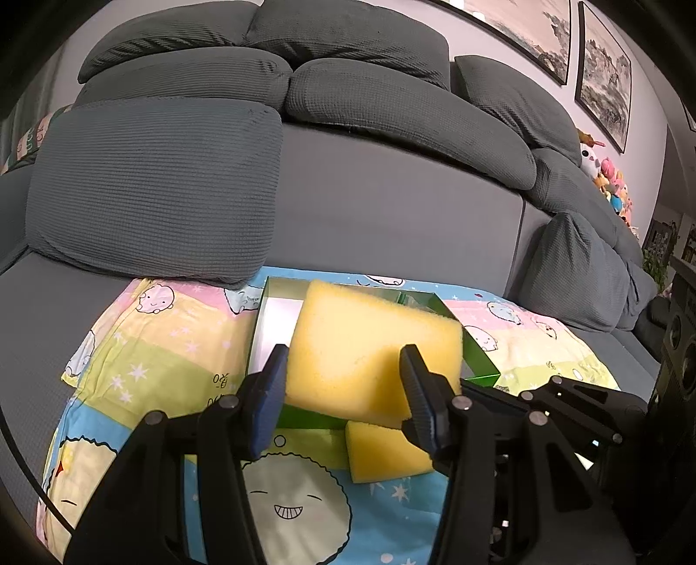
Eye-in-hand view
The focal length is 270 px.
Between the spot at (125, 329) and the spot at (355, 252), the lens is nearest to the spot at (125, 329).
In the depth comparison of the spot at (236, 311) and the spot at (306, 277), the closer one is the spot at (236, 311).
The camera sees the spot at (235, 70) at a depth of 37.5 cm.
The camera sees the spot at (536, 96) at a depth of 52.7 cm.
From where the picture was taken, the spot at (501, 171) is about 55.8 cm away.
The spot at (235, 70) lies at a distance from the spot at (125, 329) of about 51.2 cm.
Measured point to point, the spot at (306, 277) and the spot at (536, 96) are 89.5 cm apart.
